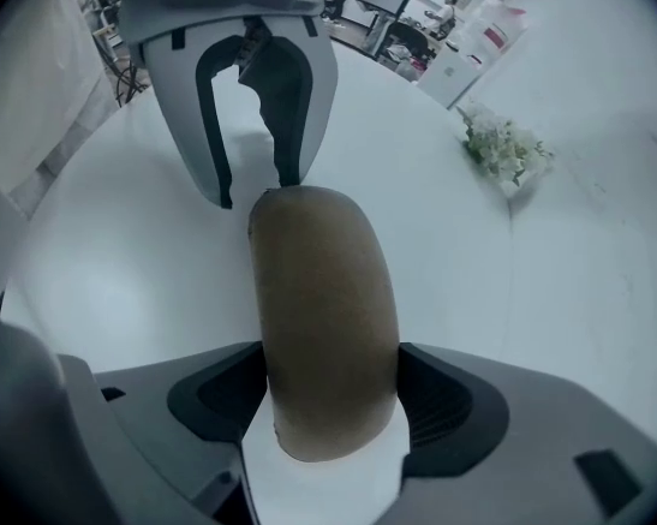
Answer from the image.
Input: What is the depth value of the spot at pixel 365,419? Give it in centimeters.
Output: Somewhere near 6.7cm.
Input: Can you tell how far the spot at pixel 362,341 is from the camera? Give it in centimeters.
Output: About 6.9cm from the camera.
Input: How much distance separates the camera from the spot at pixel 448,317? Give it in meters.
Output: Estimated at 0.164m.
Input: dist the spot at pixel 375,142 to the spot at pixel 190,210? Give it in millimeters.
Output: About 203mm.
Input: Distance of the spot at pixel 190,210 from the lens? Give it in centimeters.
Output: Somewhere near 12.3cm.
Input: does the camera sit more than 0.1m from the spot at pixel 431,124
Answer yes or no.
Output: yes
